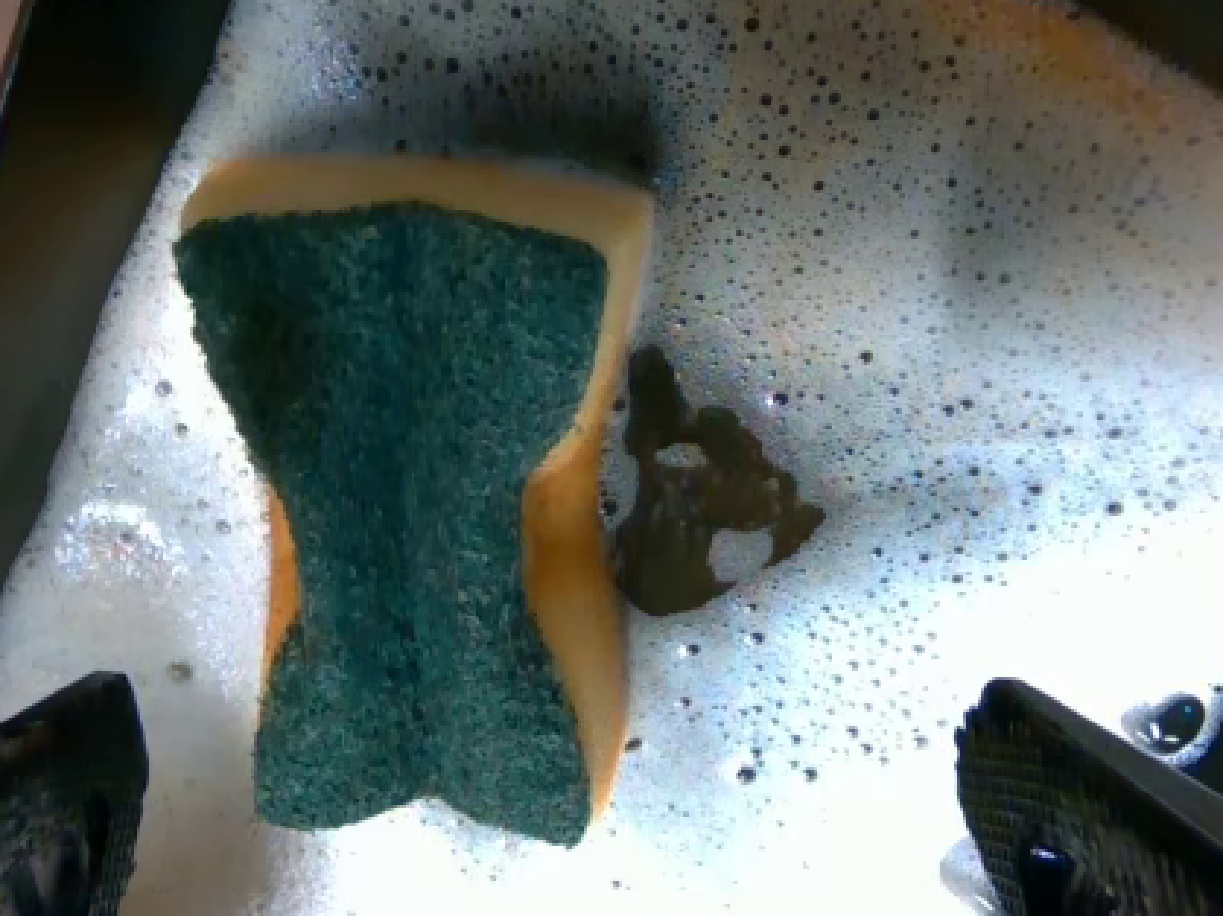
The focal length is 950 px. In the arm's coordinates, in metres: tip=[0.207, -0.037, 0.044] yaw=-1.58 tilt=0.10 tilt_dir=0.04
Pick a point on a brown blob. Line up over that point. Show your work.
Brown blob: pixel (699, 514)
Going straight down, the gripper lands at: (545, 596)
Offset right in the image ≈ 0.023 m
Offset up in the image ≈ -0.003 m
Image right, in the arm's axes = (cos(yaw), sin(yaw)) = (cos(-1.58), sin(-1.58)) = (-0.009, -1.000)
Image up, in the arm's axes = (-sin(yaw), cos(yaw)) = (1.000, -0.009)
Move = offset right × image right + offset up × image up = 0.023 × (-0.009, -1.000) + (-0.003) × (1.000, -0.009) = (-0.003, -0.023) m
Target = tip + move = (0.207, -0.037) + (-0.003, -0.023) = (0.204, -0.060) m
Distance to move = √((-0.003)² + (-0.023)²) = 0.023 m
Lined up before the move (within 0.02 m)? 0.023 ≥ 0.02, so no
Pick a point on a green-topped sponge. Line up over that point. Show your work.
Green-topped sponge: pixel (415, 523)
Going straight down, the gripper lands at: (545, 596)
Offset right in the image ≈ -0.015 m
Offset up in the image ≈ 0.011 m
Image right, in the arm's axes = (cos(yaw), sin(yaw)) = (cos(-1.58), sin(-1.58)) = (-0.009, -1.000)
Image up, in the arm's axes = (-sin(yaw), cos(yaw)) = (1.000, -0.009)
Move = offset right × image right + offset up × image up = -0.015 × (-0.009, -1.000) + 0.011 × (1.000, -0.009) = (0.011, 0.015) m
Target = tip + move = (0.207, -0.037) + (0.011, 0.015) = (0.218, -0.022) m
Distance to move = √(0.011² + 0.015²) = 0.019 m
Lined up before the move (within 0.02 m)? 0.019 < 0.02, so yes
